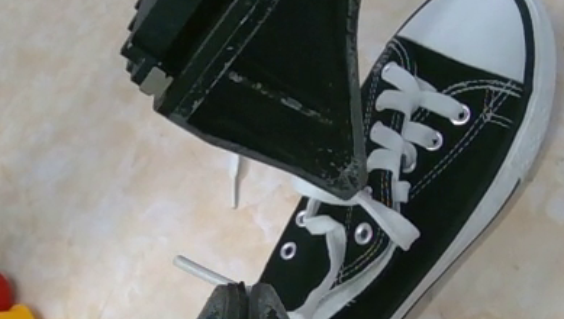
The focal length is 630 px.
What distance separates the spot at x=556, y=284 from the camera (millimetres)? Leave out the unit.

272

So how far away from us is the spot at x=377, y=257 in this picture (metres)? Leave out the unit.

0.260

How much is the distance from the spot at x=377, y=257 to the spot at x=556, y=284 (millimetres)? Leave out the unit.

82

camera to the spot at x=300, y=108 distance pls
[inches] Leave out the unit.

8.5

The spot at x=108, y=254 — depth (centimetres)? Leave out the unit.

38.8

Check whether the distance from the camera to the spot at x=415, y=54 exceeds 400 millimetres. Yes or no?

no

